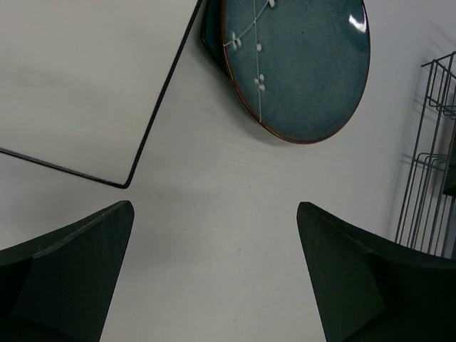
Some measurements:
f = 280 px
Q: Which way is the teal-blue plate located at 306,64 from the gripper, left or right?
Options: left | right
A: right
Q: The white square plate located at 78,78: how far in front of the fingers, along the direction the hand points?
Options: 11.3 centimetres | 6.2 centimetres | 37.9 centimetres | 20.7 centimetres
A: 11.3 centimetres
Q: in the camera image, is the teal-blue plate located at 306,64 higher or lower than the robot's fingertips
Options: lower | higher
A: higher
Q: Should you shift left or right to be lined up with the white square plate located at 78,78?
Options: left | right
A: left
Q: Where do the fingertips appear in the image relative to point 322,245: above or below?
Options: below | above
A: above
